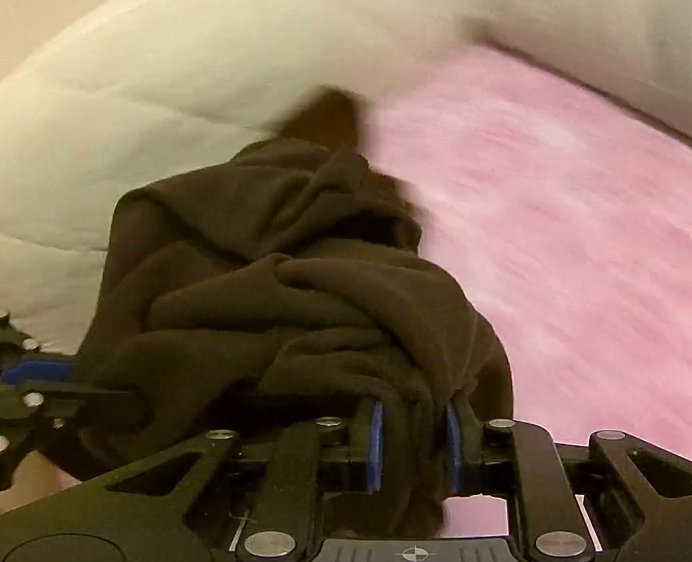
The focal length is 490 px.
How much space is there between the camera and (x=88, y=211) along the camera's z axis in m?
0.44

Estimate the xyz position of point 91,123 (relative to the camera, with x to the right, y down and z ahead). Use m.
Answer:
(-0.248, -0.149, 0.416)

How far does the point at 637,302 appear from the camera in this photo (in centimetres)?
33.3

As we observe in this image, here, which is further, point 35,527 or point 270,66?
point 270,66

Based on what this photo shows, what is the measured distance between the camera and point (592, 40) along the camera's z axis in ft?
1.43

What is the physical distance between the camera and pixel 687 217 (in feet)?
1.18

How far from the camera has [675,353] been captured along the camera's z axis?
11.84 inches

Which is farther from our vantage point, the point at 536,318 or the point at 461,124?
the point at 461,124

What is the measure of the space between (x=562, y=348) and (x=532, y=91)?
0.32 meters

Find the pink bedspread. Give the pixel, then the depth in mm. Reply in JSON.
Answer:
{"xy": [682, 255], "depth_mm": 342}

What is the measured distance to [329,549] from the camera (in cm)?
6.1

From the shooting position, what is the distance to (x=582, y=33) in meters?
0.44

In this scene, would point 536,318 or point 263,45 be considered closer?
point 536,318

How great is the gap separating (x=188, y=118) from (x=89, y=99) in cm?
10.4

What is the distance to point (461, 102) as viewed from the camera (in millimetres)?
521

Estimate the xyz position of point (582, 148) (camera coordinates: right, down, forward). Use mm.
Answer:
(227, -132, 435)

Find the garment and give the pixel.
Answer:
[297, 288]

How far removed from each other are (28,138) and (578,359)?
1.691 ft

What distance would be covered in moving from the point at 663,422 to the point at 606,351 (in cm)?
6.8
